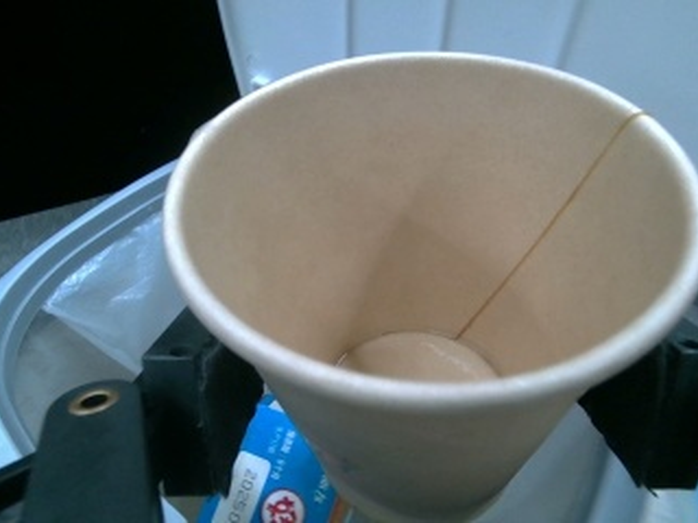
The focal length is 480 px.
Q: Next, the distance between pixel [140, 92] and pixel [616, 491]. Report lengths in millimetres.
A: 1403 mm.
Q: How far is pixel [3, 284] from me, looking through this camera? Report lengths in millimetres.
A: 149 mm.
Q: Which has more distance from the camera: pixel [88, 406] or pixel [127, 347]?
A: Pixel [127, 347].
Q: Along the viewing direction, how far away is pixel [140, 92]? Report lengths in millimetres.
A: 1269 mm.
Q: Roughly how far is pixel [46, 301] from pixel [127, 347] in the actual scene? Report lengths in millimetres.
A: 36 mm.
Q: What distance is pixel [655, 49] from the camera at? Report lengths in millimetres.
A: 101 mm.
Q: Where along the depth axis is pixel [616, 491], counting from the camera? Report lengths in millimetres.
A: 106 mm.
Q: Guess how far pixel [46, 301] is from the lens. Report lengths in millimetres.
A: 158 mm.
